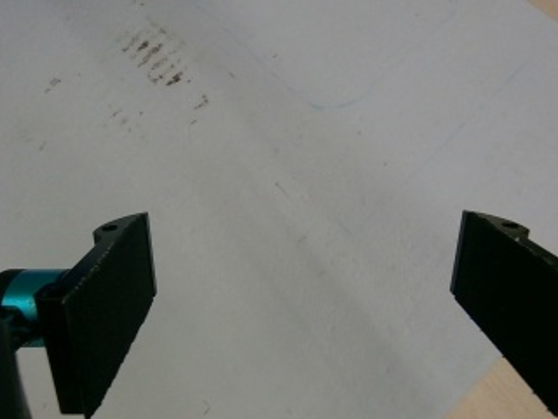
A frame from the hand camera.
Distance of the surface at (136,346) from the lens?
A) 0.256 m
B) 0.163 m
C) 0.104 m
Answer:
A
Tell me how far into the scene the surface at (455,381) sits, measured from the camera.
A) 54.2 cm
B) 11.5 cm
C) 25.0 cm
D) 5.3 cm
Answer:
C
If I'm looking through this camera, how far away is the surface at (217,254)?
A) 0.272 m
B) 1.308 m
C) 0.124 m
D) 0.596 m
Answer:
A
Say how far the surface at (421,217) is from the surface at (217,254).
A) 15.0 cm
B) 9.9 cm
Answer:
A
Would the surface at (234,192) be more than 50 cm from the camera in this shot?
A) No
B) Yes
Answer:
A
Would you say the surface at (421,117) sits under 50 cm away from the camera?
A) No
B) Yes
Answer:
B
